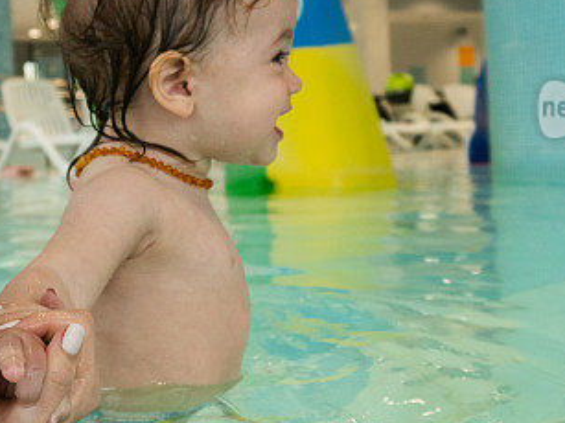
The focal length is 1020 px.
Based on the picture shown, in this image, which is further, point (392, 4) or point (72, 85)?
point (392, 4)

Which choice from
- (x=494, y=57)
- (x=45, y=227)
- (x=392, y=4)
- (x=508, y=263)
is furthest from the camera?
(x=392, y=4)

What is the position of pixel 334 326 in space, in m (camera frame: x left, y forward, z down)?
(-0.10, 2.06, 0.22)

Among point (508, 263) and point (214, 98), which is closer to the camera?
point (214, 98)

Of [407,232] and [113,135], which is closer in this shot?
[113,135]

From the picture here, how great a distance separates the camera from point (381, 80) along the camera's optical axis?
21.5m

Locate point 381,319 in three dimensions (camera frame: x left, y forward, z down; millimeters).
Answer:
(-196, 2100, 212)

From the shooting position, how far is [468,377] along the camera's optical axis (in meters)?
1.60

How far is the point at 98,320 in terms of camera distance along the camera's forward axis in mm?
1447

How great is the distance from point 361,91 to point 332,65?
0.25 meters

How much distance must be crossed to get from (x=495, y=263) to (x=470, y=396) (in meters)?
1.33

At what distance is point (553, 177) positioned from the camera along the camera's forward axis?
5502 millimetres

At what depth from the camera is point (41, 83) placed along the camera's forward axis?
9.17 meters

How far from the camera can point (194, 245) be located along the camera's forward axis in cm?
147

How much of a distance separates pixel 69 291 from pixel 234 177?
4247 millimetres

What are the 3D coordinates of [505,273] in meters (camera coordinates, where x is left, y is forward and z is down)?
(-0.55, 2.62, 0.15)

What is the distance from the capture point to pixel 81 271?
1.26 meters

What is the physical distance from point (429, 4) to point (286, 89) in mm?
24537

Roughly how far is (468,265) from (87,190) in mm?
1565

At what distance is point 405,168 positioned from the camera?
26.6 ft

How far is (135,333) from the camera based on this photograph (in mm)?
1437

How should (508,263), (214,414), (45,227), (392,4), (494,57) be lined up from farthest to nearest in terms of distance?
(392,4) → (494,57) → (45,227) → (508,263) → (214,414)

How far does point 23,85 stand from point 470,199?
5209mm
